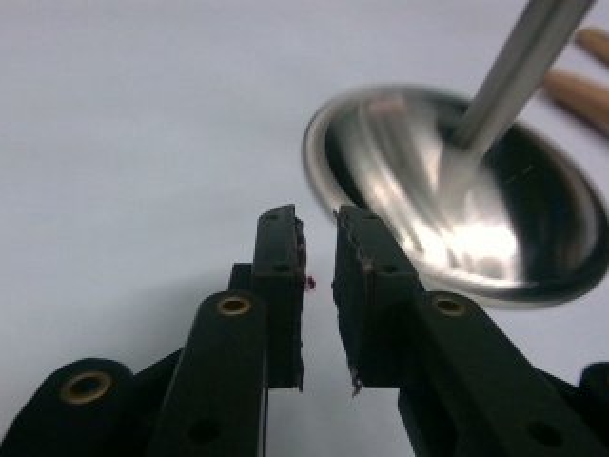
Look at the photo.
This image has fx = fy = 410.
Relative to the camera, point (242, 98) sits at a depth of 21.6 cm.
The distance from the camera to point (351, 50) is 27.3 cm.
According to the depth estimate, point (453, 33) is 32.2 cm from the camera.
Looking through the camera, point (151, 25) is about 24.9 cm away.
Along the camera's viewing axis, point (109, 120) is 18.5 cm out.
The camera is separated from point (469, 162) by 20.7 cm.
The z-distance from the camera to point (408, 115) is 22.8 cm.
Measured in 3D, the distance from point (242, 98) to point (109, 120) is 6.8 cm.
